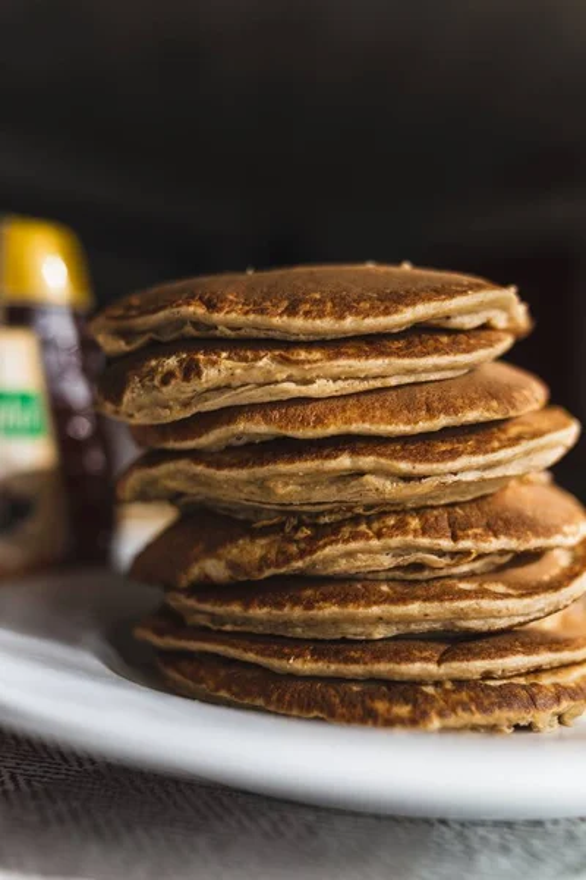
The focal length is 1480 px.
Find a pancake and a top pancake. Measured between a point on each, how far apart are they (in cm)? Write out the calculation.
Pancake: at (352, 468), depth ≈ 35.6 cm
Top pancake: at (306, 304), depth ≈ 35.8 cm
Offset across the image ≈ 4.1 cm
Depth offset = 35.8 - 35.6 = 0.2 cm
Straight-line distance = sqrt(offset across the image^2 + depth offset^2) = sqrt(4.1^2 + 0.2^2) = 4.1 cm
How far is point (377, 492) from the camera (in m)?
0.36
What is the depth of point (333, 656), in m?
0.35
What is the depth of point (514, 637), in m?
0.36
